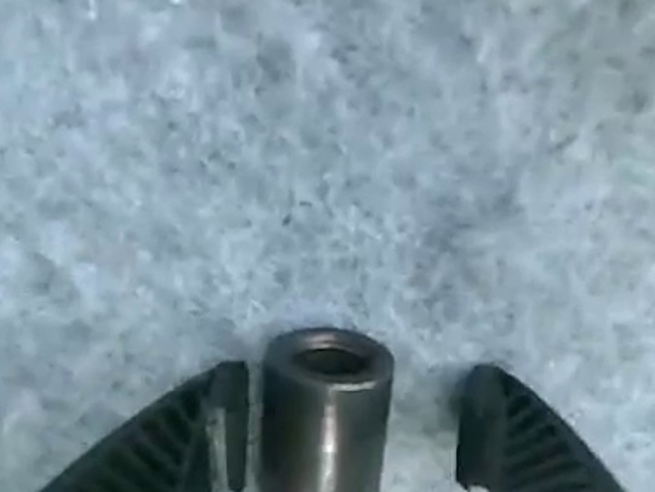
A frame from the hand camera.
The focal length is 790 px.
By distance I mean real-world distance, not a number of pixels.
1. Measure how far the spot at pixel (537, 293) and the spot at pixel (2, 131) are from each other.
about 7.4cm
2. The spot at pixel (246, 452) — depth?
about 11.1cm
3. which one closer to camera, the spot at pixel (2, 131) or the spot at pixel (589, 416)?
the spot at pixel (2, 131)
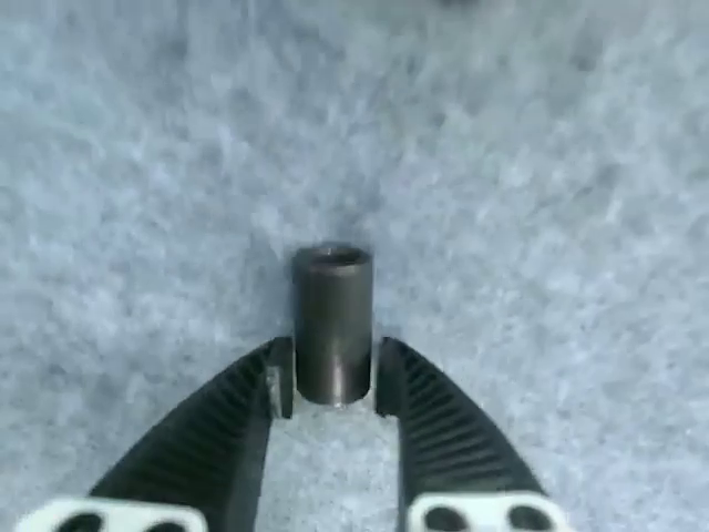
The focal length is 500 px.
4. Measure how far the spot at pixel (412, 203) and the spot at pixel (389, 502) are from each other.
about 8.4cm
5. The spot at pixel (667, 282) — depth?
about 12.0cm
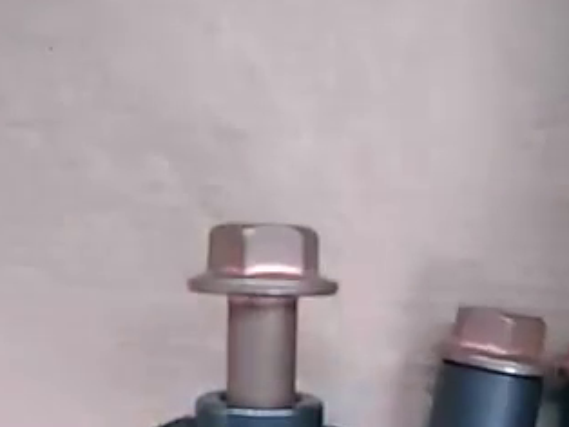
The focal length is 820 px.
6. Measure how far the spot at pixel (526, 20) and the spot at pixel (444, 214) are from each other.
about 3.8cm
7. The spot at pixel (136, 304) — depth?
about 16.0cm
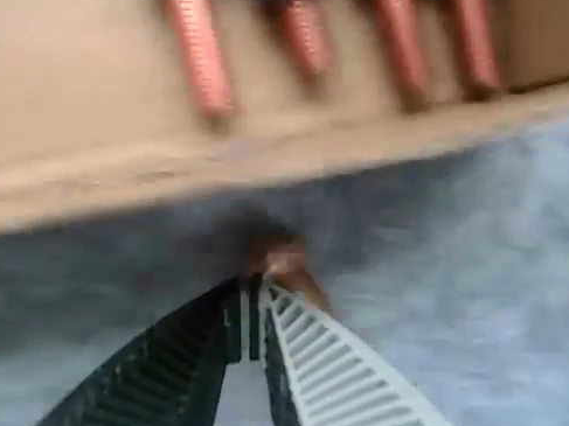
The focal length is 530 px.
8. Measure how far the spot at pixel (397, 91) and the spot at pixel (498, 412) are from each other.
about 9.3cm
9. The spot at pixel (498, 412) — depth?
about 15.1cm
